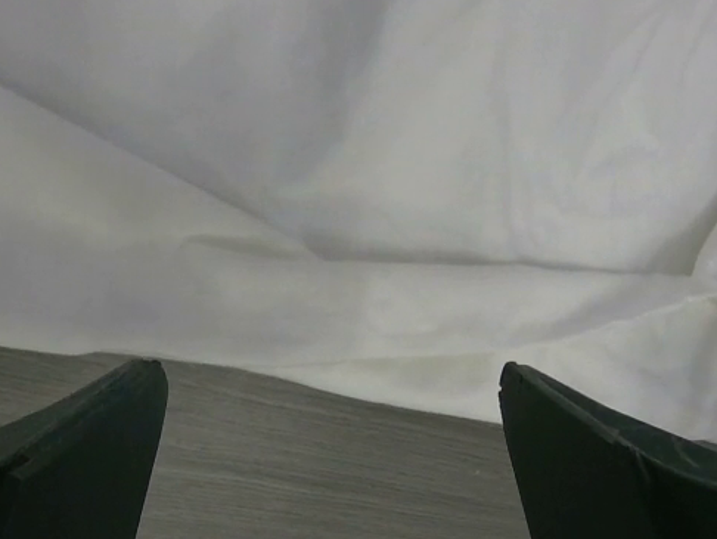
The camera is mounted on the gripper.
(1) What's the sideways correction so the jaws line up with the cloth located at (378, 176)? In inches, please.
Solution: right 0.7
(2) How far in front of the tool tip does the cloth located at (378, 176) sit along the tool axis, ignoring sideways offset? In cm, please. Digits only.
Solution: 10.8
